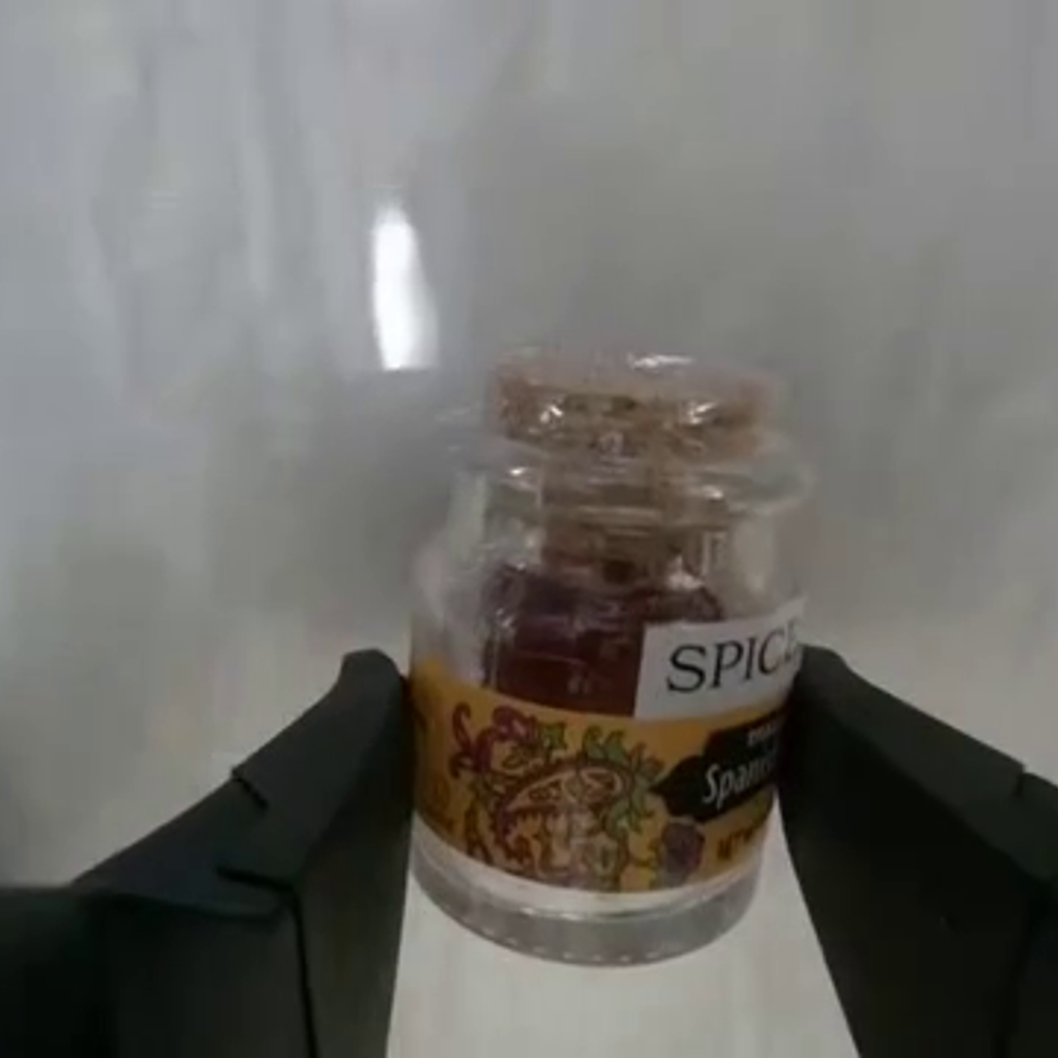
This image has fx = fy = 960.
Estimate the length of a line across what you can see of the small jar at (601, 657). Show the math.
Real span ~ 3.5 cm
Edge pixels: (416, 647), (795, 669)
Span in pixels = sqrt((795 - 416)**2 + (669 - 647)**2) = 380 px
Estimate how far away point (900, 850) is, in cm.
7.3
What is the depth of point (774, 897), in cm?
13.4
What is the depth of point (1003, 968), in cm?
6.1
